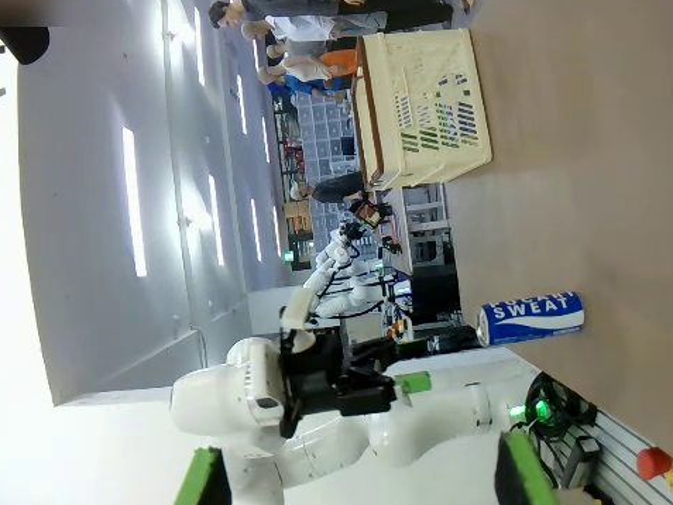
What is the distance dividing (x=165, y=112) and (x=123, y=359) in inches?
91.78

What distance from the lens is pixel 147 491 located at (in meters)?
2.19

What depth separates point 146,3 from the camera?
4.03 metres

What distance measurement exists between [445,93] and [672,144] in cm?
52.8

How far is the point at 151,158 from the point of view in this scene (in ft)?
12.87

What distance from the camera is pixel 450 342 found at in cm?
360.2

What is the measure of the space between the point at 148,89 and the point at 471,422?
3.95m

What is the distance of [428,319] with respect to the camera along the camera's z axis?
358.5 centimetres

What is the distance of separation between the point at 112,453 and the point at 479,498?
1774 mm

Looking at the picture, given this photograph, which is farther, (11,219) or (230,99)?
(230,99)

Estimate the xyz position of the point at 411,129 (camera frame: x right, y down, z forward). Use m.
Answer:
(0.124, -0.206, 0.830)

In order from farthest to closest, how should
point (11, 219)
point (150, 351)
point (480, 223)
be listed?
1. point (150, 351)
2. point (11, 219)
3. point (480, 223)

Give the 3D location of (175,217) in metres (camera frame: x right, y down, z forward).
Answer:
(-1.389, -0.311, 4.281)

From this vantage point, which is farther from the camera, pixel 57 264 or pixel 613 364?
pixel 57 264

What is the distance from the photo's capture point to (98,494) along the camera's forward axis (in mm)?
2197

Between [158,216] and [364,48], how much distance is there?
11.280 ft

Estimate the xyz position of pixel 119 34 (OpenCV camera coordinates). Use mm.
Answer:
(-1657, -1706, 3470)

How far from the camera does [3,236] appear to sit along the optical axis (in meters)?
2.21

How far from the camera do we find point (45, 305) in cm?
233.4

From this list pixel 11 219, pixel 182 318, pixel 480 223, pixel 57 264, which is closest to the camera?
pixel 480 223

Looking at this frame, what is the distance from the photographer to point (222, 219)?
513.9cm

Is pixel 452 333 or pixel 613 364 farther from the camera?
pixel 452 333

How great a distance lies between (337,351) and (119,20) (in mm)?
3866
